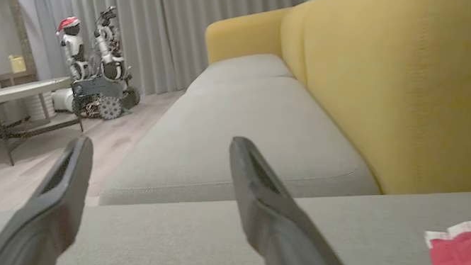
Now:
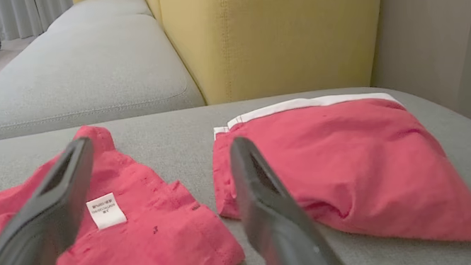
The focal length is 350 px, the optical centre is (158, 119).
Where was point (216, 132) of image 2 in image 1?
[430, 237]
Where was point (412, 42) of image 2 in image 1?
out of view
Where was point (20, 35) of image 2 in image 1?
[157, 90]
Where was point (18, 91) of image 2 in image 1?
[173, 152]
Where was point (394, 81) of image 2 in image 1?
out of view
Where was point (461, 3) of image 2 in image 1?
out of view
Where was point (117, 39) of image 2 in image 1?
[266, 104]
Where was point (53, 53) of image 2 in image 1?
[201, 115]
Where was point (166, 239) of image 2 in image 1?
out of view
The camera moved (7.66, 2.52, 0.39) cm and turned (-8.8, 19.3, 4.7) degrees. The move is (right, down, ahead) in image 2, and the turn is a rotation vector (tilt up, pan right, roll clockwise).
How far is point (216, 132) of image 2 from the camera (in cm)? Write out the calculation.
Same point in image 1: (430, 237)
Lens distortion: too large to triangulate
Estimated depth ≈ 41.5 cm
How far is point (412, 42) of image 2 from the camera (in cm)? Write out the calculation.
Same point in image 1: out of view, so can't triangulate
Estimated depth ≈ 56.6 cm
